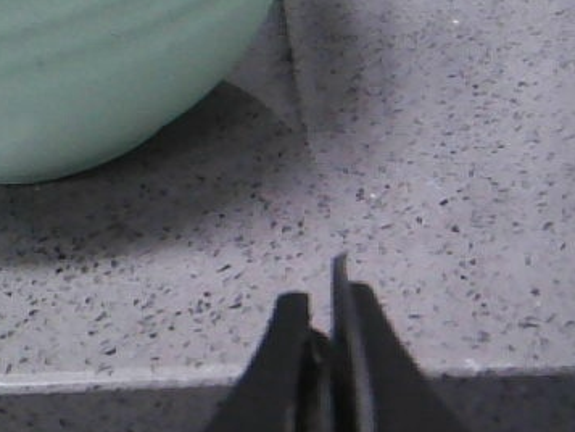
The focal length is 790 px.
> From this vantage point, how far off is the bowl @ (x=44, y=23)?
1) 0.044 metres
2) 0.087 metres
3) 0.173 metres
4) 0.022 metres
3
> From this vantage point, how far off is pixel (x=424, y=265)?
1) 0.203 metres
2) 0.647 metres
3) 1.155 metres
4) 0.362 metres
1
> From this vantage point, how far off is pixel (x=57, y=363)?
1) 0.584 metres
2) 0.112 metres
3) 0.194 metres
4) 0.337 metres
3
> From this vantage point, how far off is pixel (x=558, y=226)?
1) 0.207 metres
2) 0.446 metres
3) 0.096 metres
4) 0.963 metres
1
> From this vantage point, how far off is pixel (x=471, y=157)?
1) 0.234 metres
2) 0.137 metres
1
